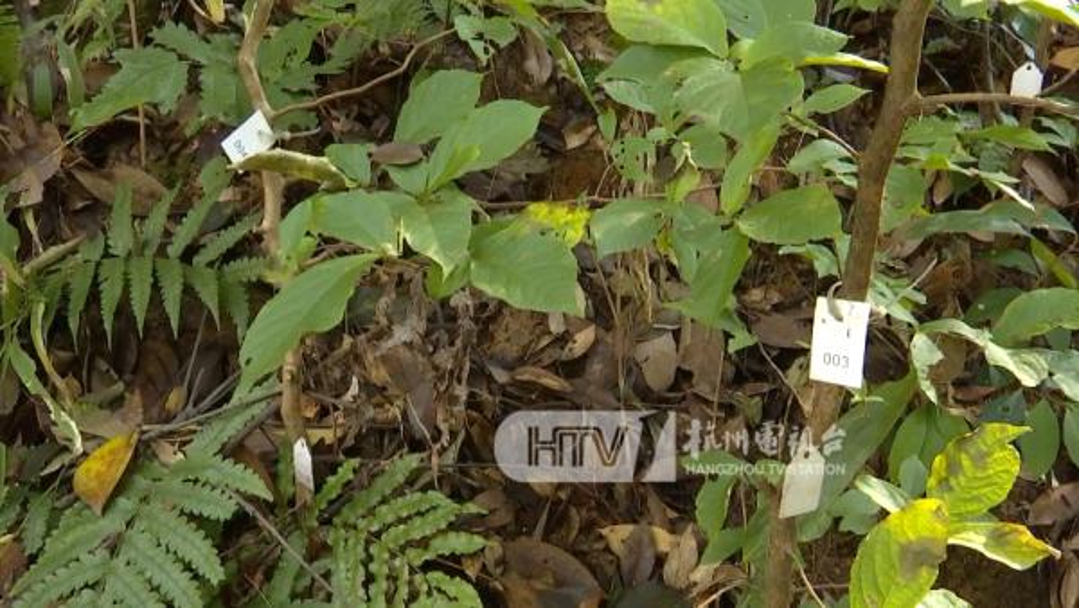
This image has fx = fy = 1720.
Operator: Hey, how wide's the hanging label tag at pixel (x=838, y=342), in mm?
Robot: 36 mm.
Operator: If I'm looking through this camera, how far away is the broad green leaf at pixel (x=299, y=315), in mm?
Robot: 1126 mm.
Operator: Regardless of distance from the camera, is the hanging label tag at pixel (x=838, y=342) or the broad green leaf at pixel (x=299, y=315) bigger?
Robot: The broad green leaf.
